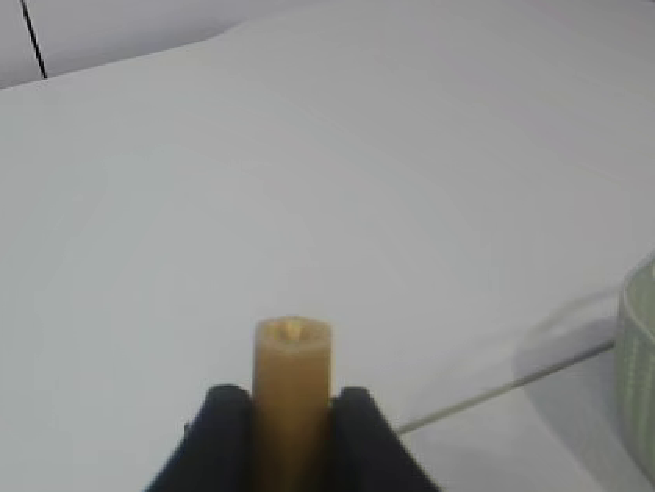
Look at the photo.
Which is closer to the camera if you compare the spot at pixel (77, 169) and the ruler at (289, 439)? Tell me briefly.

Closer: the ruler at (289, 439)

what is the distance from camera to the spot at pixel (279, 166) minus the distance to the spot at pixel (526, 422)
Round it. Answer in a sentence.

It's 22cm farther away.

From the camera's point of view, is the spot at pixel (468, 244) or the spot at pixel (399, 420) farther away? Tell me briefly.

The spot at pixel (468, 244).

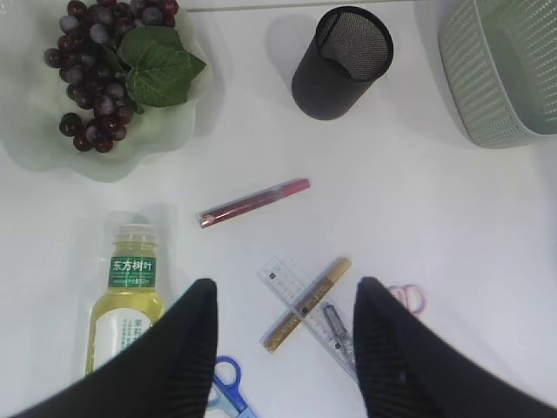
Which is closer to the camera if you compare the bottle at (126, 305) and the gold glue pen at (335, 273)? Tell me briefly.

Closer: the bottle

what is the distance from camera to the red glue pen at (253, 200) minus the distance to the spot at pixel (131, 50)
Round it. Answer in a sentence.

It's 7cm farther away.

